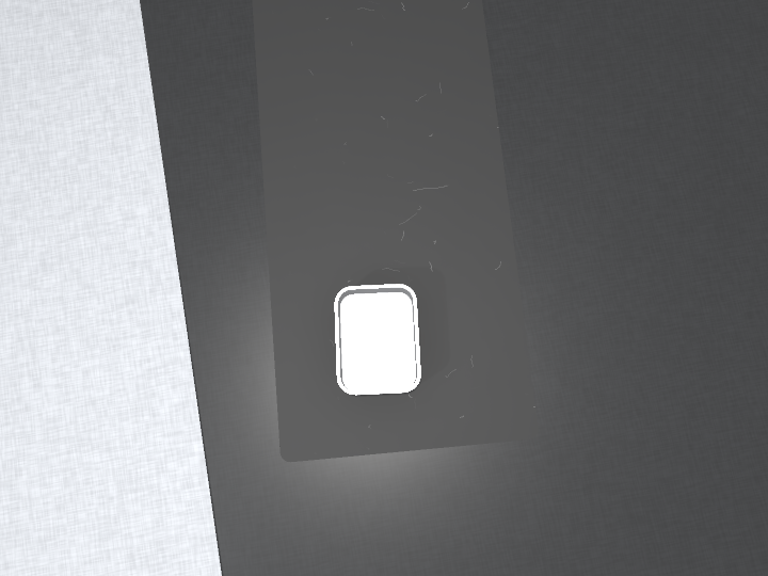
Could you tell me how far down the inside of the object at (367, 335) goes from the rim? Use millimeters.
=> 24 mm
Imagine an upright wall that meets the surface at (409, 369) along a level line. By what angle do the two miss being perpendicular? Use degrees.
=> 1°
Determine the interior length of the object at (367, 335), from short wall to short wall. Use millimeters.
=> 84 mm
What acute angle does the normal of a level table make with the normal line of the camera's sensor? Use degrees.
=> 10°
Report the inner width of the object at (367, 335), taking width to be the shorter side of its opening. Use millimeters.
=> 63 mm
